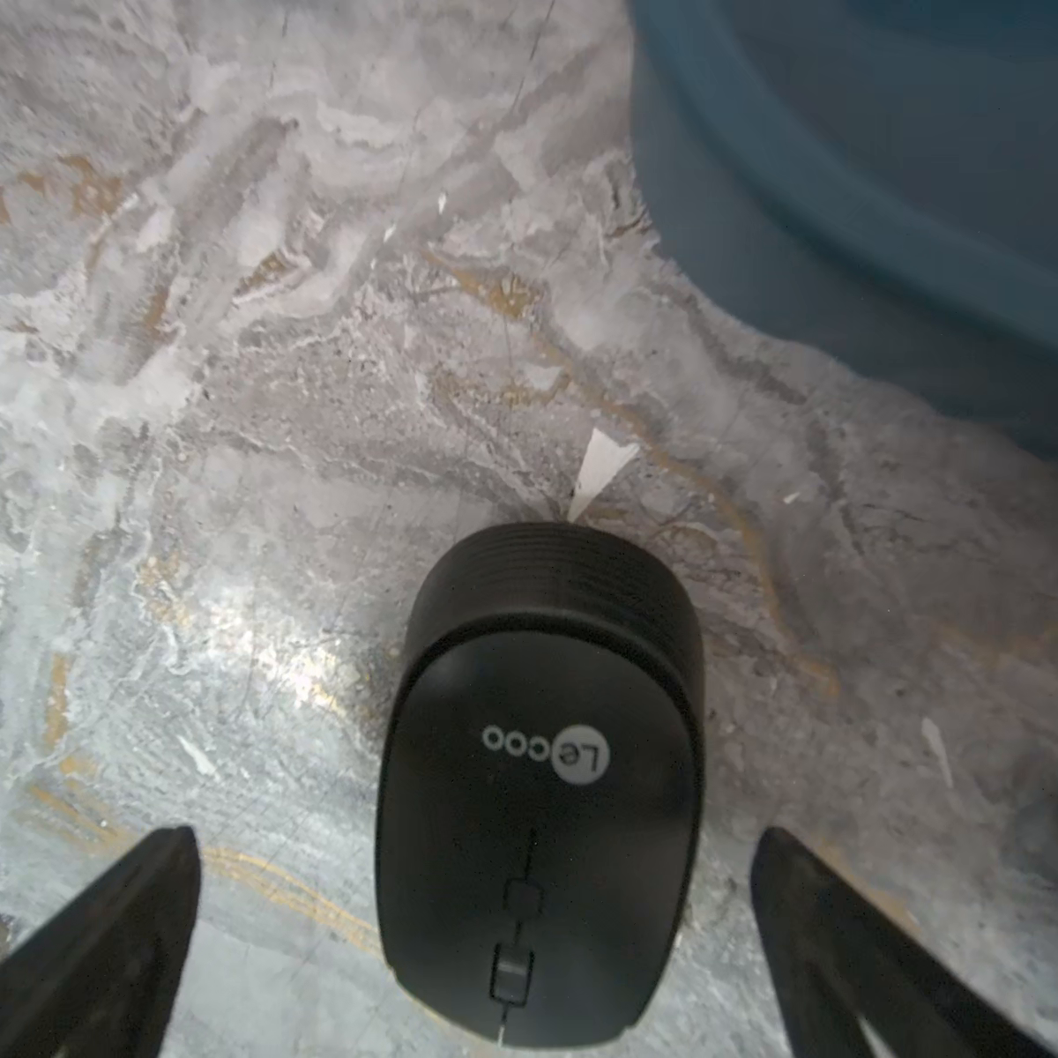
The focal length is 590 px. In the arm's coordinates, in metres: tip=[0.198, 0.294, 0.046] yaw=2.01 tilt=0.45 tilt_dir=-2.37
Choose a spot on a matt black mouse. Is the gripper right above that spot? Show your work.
Matt black mouse: at (540, 780)
Going straight down, the gripper lands at: (481, 841)
Gap right in the image ≈ 0.010 m
Gap up in the image ≈ 0.011 m
Image right, in the arm's axes = (cos(yaw), sin(yaw)) = (cos(2.01), sin(2.01)) = (-0.425, 0.905)
Image up, in the arm's axes = (-sin(yaw), cos(yaw)) = (-0.905, -0.425)
Move = gap right × image right + gap up × image up = 0.010 × (-0.425, 0.905) + 0.011 × (-0.905, -0.425) = (-0.014, 0.004) m
Goal = tip + move = (0.198, 0.294) + (-0.014, 0.004) = (0.184, 0.298) m
Distance to move = √((-0.014)² + 0.004²) = 0.015 m
Lined up (within 0.02 m)? 0.015 < 0.02, so yes
